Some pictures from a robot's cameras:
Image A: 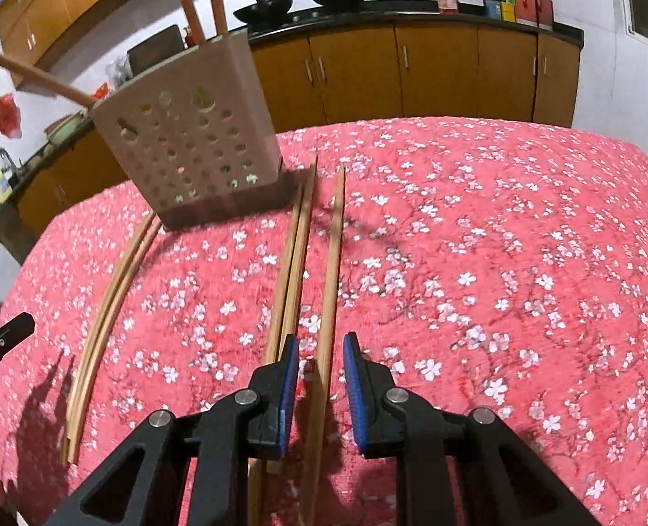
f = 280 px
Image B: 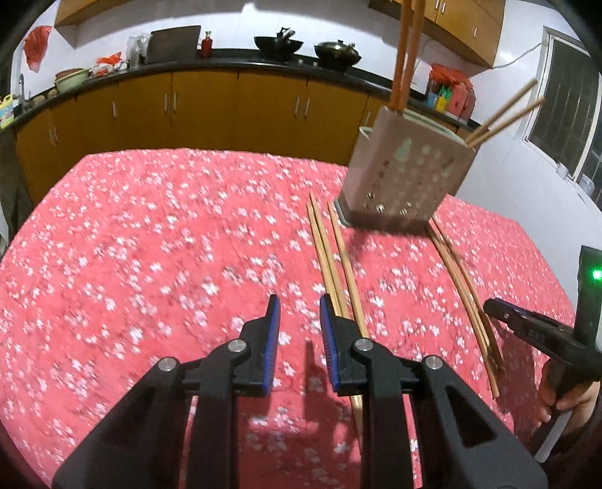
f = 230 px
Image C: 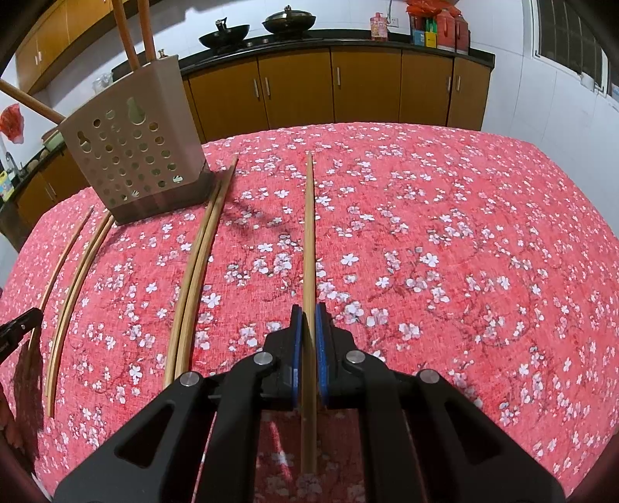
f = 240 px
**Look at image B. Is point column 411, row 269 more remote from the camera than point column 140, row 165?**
nope

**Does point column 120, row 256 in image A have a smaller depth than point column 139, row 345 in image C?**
nope

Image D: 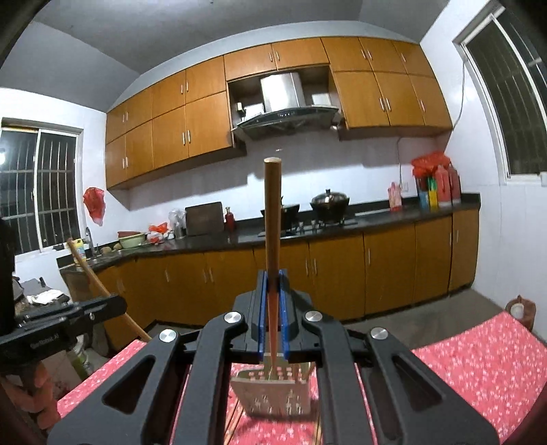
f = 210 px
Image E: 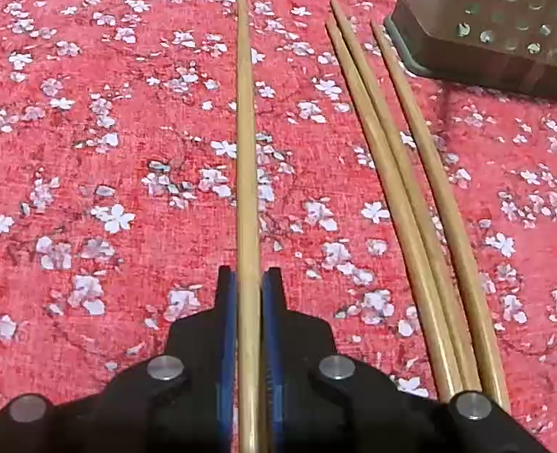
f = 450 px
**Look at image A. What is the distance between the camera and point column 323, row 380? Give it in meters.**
0.130

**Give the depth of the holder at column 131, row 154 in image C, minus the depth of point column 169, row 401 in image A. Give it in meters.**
0.024

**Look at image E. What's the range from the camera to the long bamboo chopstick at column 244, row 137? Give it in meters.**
0.159

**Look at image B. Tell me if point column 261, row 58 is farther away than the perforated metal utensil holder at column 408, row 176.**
yep

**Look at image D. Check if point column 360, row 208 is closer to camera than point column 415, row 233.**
nope

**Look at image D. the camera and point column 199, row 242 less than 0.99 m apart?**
nope

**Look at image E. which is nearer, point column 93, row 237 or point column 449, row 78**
point column 93, row 237

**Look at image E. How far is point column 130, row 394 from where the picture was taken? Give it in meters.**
0.069

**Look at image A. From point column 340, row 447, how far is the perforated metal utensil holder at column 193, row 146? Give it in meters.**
0.213

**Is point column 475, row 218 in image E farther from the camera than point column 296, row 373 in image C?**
yep

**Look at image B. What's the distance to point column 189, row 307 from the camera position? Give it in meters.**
0.158

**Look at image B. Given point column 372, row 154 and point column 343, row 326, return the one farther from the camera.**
point column 372, row 154

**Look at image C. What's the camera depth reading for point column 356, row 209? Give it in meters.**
0.186

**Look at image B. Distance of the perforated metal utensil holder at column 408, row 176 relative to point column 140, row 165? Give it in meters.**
0.367

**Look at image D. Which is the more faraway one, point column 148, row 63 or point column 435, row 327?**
point column 148, row 63

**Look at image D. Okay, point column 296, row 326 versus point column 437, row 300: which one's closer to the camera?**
point column 296, row 326

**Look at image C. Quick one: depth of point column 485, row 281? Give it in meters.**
0.130

